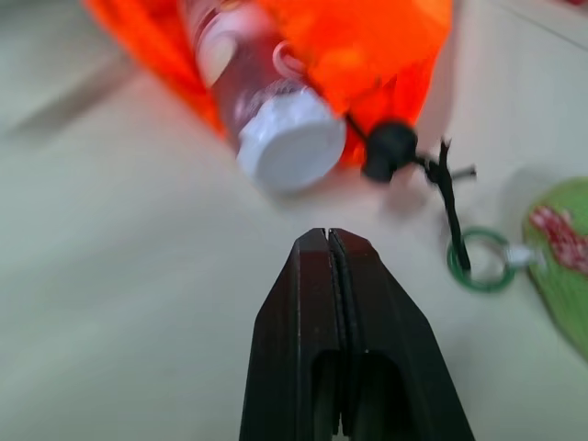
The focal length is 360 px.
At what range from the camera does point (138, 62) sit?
0.164 metres

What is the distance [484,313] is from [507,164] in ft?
0.237

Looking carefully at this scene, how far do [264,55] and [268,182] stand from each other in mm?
47

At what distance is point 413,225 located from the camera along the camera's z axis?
0.132m

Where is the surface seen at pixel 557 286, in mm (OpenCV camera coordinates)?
(88, 22, 118)

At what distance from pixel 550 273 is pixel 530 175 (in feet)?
0.171

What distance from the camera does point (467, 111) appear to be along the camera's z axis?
0.171 metres

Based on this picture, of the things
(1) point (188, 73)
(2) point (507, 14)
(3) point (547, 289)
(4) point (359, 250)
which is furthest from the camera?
(2) point (507, 14)

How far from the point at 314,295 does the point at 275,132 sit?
64mm

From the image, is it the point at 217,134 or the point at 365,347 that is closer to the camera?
the point at 365,347

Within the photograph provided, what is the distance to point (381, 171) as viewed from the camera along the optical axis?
0.417 ft

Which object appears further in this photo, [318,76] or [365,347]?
[318,76]

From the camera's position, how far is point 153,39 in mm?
151

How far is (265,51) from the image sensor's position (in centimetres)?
13.3

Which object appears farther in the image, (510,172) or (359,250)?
(510,172)

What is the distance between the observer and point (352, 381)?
2.37 inches

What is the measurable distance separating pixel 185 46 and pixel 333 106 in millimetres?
73

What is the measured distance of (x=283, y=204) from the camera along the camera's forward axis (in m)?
0.132

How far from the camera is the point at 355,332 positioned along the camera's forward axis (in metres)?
0.061

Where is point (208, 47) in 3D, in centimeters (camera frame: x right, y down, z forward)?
(-3.1, -6.7, 14.1)

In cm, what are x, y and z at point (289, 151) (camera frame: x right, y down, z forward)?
(0.0, -2.3, 12.1)

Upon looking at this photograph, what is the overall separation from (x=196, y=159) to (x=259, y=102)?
0.034 m

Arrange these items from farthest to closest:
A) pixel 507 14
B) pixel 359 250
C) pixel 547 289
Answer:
pixel 507 14 > pixel 547 289 > pixel 359 250
